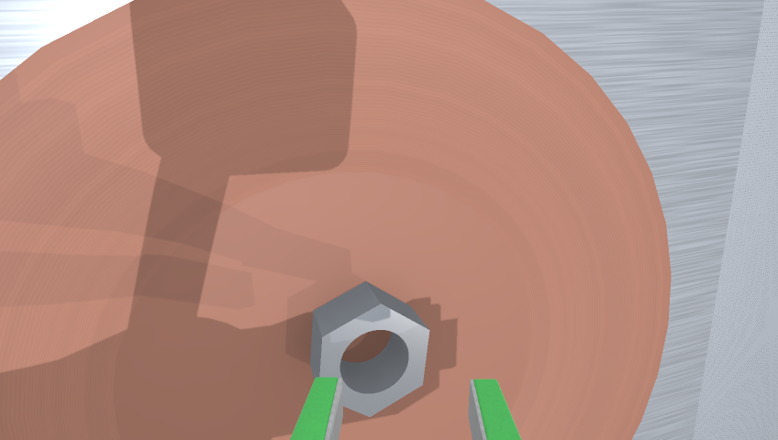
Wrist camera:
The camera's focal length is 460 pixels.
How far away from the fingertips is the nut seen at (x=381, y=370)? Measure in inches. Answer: Right now, the nut seen at (x=381, y=370) is 1.6 inches from the gripper tips.
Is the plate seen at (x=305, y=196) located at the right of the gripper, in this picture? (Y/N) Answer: N
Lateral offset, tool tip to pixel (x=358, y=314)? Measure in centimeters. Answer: For the fingers to line up with pixel (x=358, y=314), the hand should shift 1.3 centimeters left.
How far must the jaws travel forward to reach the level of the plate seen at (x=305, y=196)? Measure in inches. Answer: The gripper's remaining advance to be level with the plate seen at (x=305, y=196) is 1.5 inches.
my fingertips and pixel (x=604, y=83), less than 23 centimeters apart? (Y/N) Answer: Y
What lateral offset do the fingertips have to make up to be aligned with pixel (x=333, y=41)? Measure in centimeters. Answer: The left-right offset of pixel (x=333, y=41) with respect to the end effector is 1.9 centimeters left.
